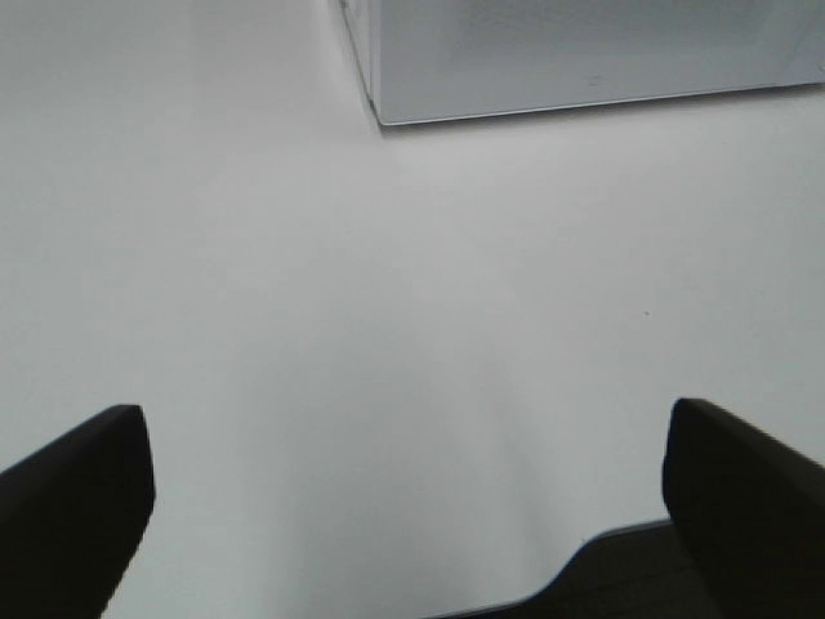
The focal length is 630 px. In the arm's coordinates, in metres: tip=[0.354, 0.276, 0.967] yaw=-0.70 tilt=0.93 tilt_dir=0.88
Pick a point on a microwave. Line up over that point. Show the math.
Microwave: pixel (436, 58)
Where the gripper would land: (401, 596)
Offset right in the picture ≈ 0.022 m
Offset up in the picture ≈ 0.352 m
Picture right, in the arm's axes = (cos(yaw), sin(yaw)) = (cos(-0.70), sin(-0.70)) = (0.765, -0.644)
Picture up, in the arm's axes = (-sin(yaw), cos(yaw)) = (0.644, 0.765)
Move = offset right × picture right + offset up × picture up = 0.022 × (0.765, -0.644) + 0.352 × (0.644, 0.765) = (0.244, 0.255) m
New position = tip + move = (0.354, 0.276) + (0.244, 0.255) = (0.598, 0.531) m
Length of the move = √(0.244² + 0.255²) = 0.353 m
Lined up before the move (within 0.02 m)? 0.353 ≥ 0.02, so no
